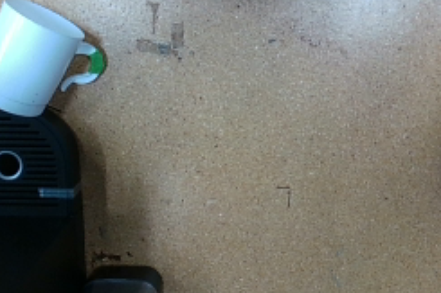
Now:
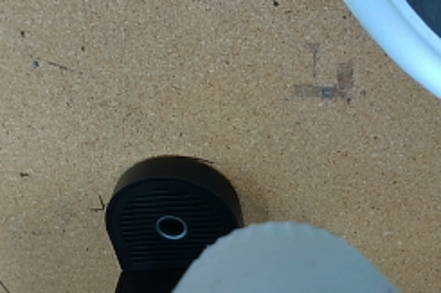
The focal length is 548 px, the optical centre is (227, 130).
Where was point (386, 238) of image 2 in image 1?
[208, 208]
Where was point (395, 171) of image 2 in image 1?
[216, 134]
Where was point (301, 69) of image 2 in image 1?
[143, 25]
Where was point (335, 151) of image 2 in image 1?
[168, 109]
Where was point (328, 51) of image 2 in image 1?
[165, 11]
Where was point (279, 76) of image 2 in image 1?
[125, 30]
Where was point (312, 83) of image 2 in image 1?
[151, 39]
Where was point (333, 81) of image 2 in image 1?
[168, 40]
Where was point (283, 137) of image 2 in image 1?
[124, 90]
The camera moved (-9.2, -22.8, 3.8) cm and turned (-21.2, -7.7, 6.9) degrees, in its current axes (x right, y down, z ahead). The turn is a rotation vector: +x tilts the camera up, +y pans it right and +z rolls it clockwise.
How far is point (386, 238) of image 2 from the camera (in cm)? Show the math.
In image 1: (208, 208)
Lens distortion: small
Corrected for the turn = (208, 208) rotated by (21.2, 7.7, -6.9) degrees = (280, 0)
Shift in y = 0 - 238 = -238 px
Pixels from centre = 0 - 130 = -130 px
Depth = (focal length * move down - pixels from centre * move ahead) / shift = (548 * (-22.8) - (-130) * 3.8) / (-238) = (-12494.4 - (-494)) / (-238) = -12000.4 / (-238) = 50.4 cm
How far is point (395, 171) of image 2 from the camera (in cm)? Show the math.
In image 1: (216, 134)
Lens distortion: small
Corrected for the turn = (216, 134) rotated by (21.2, 7.7, -6.9) degrees = (280, -82)
Shift in y = -82 - 171 = -253 px
Pixels from centre = -82 - 130 = -212 px
Depth = (focal length * move down - pixels from centre * move ahead) / shift = (548 * (-22.8) - (-212) * 3.8) / (-253) = (-12494.4 - (-805.6)) / (-253) = -11688.8 / (-253) = 46.2 cm
